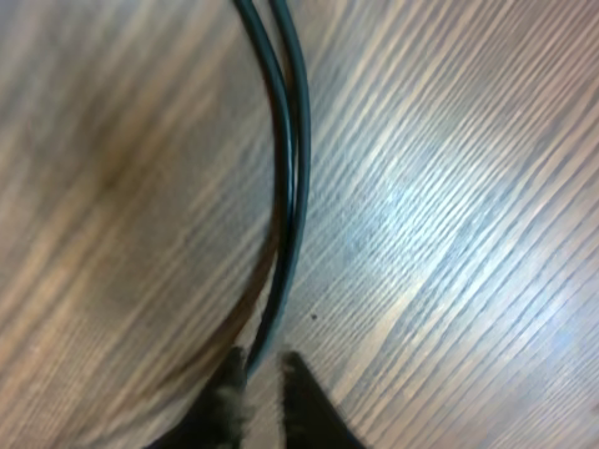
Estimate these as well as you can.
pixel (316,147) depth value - 0.139 m
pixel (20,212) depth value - 0.125 m
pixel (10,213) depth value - 0.125 m
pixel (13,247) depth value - 0.129 m
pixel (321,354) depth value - 0.179 m
